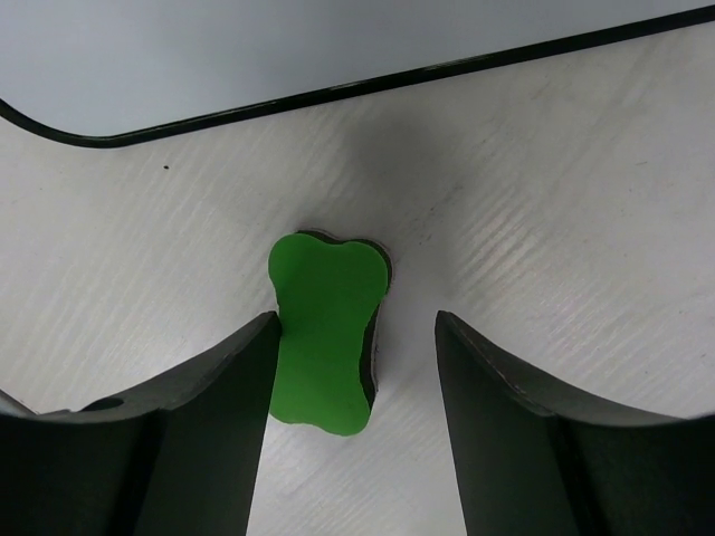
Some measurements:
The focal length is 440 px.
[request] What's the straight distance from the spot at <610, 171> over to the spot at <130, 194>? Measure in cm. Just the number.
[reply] 17.1
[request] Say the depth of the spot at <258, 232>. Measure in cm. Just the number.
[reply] 16.0
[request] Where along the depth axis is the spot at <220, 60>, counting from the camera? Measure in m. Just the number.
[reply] 0.146
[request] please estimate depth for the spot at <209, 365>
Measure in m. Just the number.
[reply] 0.097
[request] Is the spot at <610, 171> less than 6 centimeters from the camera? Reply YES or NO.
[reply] NO
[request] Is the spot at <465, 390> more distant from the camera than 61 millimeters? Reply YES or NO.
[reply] YES
